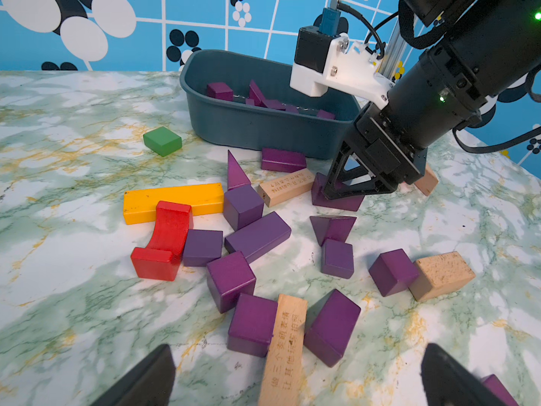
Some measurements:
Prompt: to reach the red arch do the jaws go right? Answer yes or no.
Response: No.

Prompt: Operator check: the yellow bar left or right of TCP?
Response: Left.

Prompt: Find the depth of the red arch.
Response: About 0.223 m.

